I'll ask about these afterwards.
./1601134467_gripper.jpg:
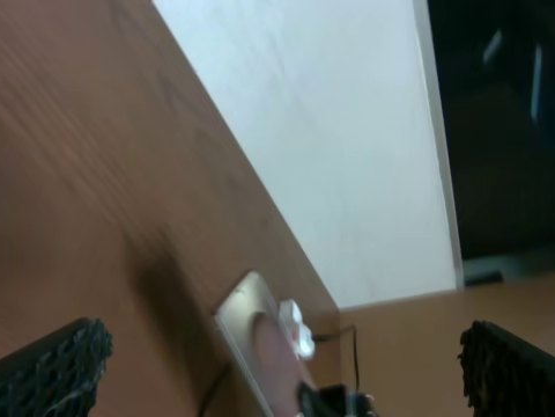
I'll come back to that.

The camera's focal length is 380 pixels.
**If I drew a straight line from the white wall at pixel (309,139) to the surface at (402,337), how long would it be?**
0.636 m

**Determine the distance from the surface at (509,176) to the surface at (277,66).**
About 0.640 m.

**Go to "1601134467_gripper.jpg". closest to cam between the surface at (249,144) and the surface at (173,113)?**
The surface at (173,113) is the nearer one.

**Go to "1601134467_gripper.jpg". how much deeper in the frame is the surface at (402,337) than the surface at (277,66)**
I'd say 0.405 m.

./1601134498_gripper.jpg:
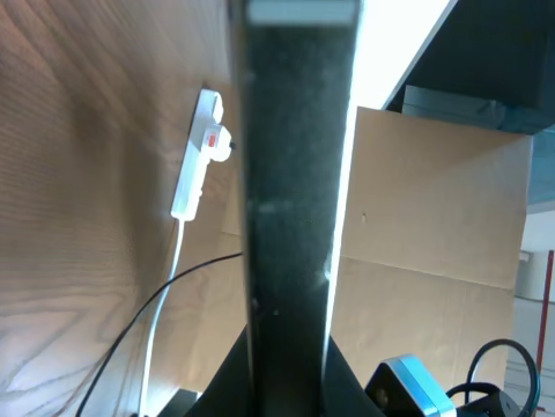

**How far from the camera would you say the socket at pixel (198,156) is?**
0.573 m.

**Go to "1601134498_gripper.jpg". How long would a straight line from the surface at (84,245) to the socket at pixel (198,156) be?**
I'd say 0.254 m.

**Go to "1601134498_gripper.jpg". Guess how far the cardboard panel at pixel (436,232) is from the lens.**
It's roughly 0.956 m from the lens.

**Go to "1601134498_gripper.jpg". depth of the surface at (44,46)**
Around 0.249 m.

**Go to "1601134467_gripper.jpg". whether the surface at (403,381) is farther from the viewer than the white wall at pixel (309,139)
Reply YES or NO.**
YES.

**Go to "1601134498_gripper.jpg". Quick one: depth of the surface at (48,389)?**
Around 0.344 m.

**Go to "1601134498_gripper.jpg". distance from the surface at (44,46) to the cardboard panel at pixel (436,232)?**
Roughly 0.919 m.

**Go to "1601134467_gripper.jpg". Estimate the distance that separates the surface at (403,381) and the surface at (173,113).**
~0.848 m

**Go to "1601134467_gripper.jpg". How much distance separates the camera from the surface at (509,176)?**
Close to 0.885 m.

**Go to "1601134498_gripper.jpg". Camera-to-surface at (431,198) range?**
0.965 m.

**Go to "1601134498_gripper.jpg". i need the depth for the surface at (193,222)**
Roughly 0.707 m.

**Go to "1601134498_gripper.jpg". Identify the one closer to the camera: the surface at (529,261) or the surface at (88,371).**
The nearer one is the surface at (88,371).

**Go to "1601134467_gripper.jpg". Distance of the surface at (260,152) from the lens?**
Around 0.747 m.

